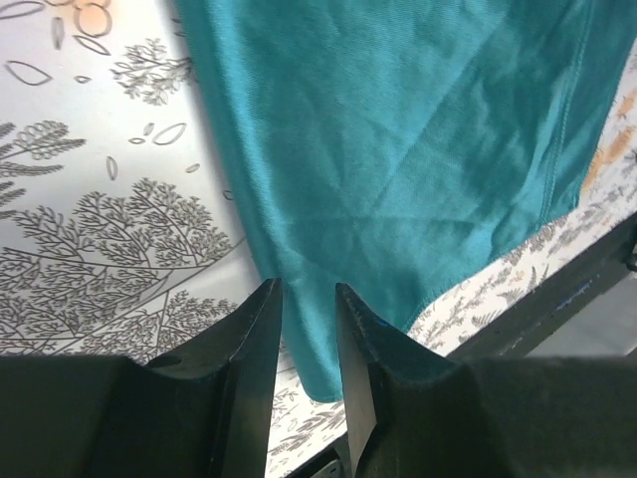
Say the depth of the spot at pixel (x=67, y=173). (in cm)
It's about 11.5 centimeters away.
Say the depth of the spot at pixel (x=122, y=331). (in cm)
It's about 15.0 centimeters away.
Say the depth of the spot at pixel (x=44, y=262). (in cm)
It's about 12.3 centimeters away.
